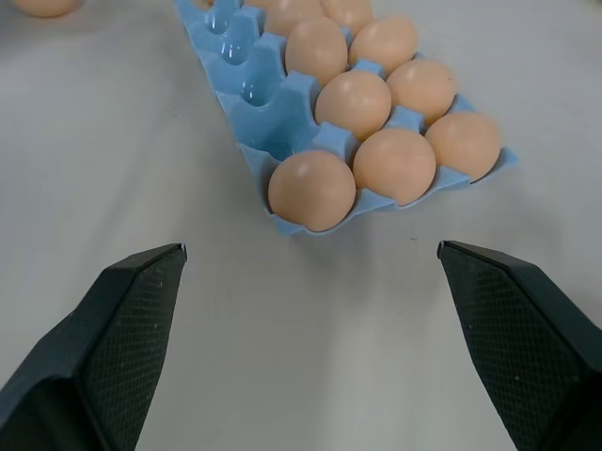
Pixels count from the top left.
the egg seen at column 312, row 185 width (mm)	43
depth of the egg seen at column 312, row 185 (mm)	183
